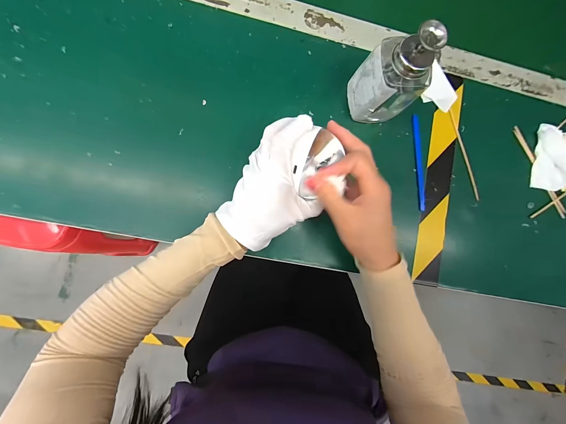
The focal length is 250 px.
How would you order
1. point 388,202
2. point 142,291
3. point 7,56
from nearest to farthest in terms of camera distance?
point 388,202 < point 142,291 < point 7,56

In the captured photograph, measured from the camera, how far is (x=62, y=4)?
29.9 centimetres

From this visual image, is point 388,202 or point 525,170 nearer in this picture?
point 388,202

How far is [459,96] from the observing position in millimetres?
359

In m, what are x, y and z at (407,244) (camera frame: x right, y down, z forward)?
(0.170, 0.044, 0.341)

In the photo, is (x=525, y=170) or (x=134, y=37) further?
(x=525, y=170)

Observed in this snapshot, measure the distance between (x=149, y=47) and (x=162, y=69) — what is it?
3.2 cm

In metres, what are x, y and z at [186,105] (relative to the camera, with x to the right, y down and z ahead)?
(-0.119, -0.130, 0.307)

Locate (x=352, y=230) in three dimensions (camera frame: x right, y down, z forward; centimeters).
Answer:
(6.5, 1.7, 23.6)

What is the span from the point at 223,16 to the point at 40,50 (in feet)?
0.713

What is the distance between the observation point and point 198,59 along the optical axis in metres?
0.312

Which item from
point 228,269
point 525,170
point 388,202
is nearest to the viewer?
point 388,202

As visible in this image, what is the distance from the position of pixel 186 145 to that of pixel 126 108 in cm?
8.1

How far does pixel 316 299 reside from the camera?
0.476m

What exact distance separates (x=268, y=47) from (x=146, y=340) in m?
1.100

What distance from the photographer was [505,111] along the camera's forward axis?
14.74 inches

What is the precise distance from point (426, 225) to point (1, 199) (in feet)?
1.666

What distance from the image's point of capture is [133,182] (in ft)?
0.962

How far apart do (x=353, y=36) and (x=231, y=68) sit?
17.4cm

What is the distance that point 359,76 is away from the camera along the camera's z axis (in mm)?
297

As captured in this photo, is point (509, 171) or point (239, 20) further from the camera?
point (509, 171)

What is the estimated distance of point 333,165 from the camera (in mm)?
231

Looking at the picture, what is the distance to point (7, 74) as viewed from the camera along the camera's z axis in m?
0.286
